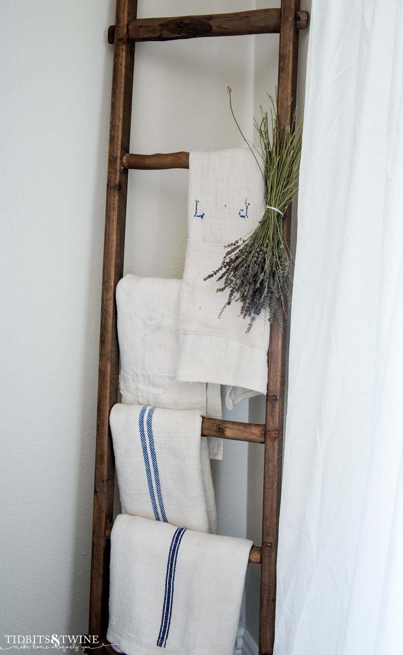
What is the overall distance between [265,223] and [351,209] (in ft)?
0.92

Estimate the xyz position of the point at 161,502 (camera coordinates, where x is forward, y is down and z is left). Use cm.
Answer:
(104, 37, 9)

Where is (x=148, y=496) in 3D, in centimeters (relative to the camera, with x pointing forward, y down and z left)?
(105, 36, 11)

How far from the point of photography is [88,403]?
3.73 ft

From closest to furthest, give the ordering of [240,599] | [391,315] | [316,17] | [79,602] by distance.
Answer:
[391,315] < [316,17] < [240,599] < [79,602]

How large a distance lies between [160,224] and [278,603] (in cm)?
83

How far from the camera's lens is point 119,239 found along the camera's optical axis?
3.51ft

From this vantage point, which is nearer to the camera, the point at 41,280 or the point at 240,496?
the point at 41,280

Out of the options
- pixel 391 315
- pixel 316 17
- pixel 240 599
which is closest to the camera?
pixel 391 315

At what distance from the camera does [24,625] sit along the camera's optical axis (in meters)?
1.06

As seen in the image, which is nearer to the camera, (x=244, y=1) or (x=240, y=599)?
(x=240, y=599)

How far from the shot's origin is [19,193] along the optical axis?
1001 millimetres

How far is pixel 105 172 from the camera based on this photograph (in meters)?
1.13

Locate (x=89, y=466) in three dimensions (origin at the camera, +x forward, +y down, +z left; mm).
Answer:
(1150, 329, 264)

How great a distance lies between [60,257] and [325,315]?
615mm

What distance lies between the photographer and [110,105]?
1.12 meters

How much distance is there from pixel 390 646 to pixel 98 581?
2.28ft

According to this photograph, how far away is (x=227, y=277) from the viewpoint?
0.90 meters

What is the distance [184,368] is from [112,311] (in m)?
0.21

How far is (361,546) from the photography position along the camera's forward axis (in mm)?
613

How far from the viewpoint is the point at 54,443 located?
3.57 feet

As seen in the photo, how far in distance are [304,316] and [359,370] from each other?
137 mm

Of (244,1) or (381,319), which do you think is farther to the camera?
(244,1)
